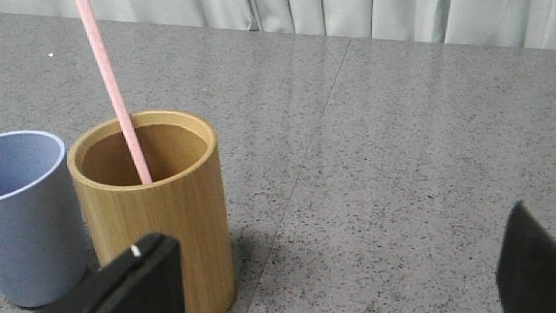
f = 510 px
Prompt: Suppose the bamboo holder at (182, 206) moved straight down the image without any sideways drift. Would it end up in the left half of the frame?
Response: Yes.

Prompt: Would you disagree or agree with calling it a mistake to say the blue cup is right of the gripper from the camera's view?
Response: Agree.

